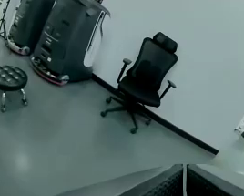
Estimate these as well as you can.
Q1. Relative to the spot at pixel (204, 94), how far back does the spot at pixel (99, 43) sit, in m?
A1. Approx. 0.36 meters

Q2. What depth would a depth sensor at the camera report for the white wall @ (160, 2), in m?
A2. Approx. 1.69 meters

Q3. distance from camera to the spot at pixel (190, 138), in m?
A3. Approx. 1.90 meters

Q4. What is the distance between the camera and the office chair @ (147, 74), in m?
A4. Approx. 1.83 meters

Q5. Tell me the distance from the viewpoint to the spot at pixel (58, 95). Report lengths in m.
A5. Approx. 1.67 meters

